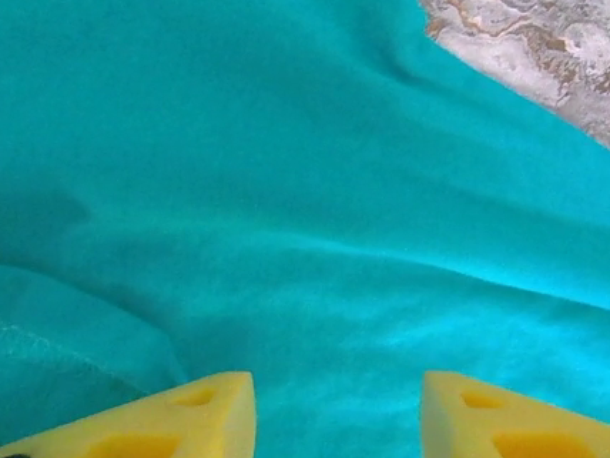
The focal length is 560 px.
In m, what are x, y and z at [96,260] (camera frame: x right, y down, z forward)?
(-0.042, 0.006, 0.116)

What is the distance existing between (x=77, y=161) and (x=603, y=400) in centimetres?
15.3

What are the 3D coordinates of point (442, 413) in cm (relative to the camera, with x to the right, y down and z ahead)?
(1.9, 2.5, 7.7)

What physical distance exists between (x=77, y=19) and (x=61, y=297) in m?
0.055

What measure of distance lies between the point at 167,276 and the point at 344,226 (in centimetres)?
4.1

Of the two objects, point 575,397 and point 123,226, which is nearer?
point 123,226

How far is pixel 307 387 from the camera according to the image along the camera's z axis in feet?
0.436

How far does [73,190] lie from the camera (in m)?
0.113

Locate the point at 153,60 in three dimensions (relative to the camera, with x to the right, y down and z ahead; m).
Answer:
(-0.031, -0.034, 0.113)

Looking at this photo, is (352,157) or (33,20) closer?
(33,20)

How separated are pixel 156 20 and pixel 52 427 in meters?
0.084

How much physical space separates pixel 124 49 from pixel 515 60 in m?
0.095

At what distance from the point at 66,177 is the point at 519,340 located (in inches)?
4.66

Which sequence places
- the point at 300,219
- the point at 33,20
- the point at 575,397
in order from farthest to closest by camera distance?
the point at 575,397, the point at 300,219, the point at 33,20

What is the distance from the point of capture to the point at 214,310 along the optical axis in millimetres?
124

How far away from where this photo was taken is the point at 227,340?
126 millimetres

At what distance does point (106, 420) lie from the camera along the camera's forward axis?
2.97 inches

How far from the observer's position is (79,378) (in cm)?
11.6

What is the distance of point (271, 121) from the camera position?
0.121 m

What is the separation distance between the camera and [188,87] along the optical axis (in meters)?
0.116

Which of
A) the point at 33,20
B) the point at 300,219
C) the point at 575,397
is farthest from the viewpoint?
the point at 575,397

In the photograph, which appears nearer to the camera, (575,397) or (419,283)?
(419,283)

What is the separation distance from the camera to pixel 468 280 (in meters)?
0.141
